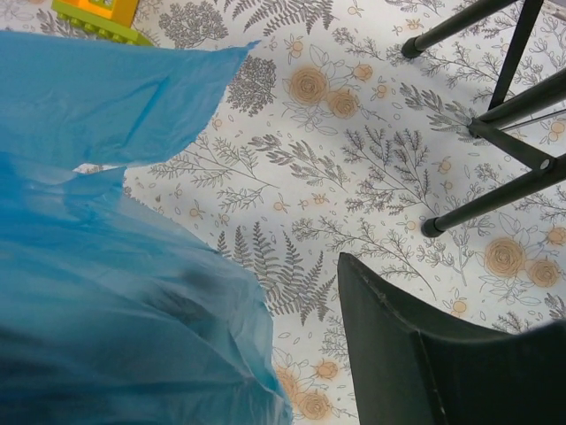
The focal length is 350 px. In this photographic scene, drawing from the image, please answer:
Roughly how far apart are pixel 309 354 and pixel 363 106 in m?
0.259

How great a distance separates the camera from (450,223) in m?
0.302

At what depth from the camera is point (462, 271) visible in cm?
34.5

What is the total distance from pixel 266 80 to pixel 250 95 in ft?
0.075

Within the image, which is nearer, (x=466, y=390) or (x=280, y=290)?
(x=466, y=390)

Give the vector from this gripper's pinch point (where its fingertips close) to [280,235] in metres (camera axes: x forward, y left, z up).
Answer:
(0.208, 0.001, 0.000)

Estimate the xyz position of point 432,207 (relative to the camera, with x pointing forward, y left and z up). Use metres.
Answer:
(0.348, -0.150, 0.009)

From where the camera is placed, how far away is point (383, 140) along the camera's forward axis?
0.352 meters

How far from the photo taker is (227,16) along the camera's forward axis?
1.196 ft

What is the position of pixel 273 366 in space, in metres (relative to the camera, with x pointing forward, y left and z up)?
(0.354, 0.010, -0.153)

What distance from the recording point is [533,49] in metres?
0.344

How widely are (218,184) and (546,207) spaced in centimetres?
33.0

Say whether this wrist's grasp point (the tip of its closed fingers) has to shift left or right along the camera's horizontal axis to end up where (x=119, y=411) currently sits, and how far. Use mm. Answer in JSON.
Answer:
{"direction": "left", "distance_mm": 29}

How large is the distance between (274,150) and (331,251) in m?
0.118

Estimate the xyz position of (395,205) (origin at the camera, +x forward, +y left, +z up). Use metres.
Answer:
(0.350, -0.113, 0.011)

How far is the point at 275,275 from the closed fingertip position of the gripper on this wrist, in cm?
21.2

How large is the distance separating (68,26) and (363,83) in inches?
12.85

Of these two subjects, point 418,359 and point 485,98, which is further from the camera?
point 485,98

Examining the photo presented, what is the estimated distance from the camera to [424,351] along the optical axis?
0.061m

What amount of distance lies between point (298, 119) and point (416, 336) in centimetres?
31.6

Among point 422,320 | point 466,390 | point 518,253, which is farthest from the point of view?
point 518,253

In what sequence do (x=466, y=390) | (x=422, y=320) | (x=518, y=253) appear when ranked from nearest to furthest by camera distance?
1. (x=466, y=390)
2. (x=422, y=320)
3. (x=518, y=253)

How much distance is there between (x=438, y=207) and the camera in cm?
34.7

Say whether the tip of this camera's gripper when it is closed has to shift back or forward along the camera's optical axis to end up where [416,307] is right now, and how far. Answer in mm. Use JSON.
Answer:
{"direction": "back", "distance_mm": 60}

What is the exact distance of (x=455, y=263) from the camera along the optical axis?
345 millimetres

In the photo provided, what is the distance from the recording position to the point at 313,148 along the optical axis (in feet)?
1.169

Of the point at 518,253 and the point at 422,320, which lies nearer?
the point at 422,320
